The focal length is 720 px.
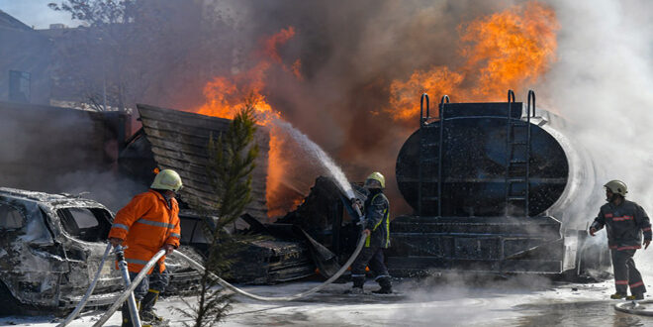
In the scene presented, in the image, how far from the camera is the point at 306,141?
61.4 ft

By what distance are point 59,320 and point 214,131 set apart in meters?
7.24

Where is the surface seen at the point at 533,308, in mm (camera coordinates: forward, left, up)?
(8195, -2358, -1649)

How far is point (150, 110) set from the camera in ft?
44.7

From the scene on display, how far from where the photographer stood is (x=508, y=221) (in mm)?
9922

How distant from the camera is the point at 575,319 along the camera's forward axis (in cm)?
735

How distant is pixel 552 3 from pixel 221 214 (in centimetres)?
1567

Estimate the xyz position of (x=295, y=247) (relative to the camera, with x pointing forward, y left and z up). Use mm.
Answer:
(11023, 477, -1279)

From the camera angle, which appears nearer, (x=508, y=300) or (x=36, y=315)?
(x=36, y=315)

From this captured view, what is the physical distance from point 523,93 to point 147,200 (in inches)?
491

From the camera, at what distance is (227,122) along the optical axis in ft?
46.0

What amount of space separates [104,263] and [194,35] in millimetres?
19134

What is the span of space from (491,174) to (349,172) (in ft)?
25.4

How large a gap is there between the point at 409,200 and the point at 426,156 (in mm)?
744

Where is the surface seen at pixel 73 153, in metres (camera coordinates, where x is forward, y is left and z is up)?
(14.98, 5.25, 0.22)

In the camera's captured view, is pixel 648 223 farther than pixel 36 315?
Yes

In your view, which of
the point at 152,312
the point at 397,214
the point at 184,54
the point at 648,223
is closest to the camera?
the point at 152,312

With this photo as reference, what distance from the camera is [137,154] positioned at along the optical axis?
48.4ft

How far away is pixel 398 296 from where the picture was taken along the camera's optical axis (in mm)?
9469

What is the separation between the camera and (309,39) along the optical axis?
778 inches

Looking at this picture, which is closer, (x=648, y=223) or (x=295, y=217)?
(x=648, y=223)

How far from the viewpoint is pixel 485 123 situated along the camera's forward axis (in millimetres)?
10352

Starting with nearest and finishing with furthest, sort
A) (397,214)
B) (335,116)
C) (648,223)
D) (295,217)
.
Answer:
(648,223) → (295,217) → (397,214) → (335,116)
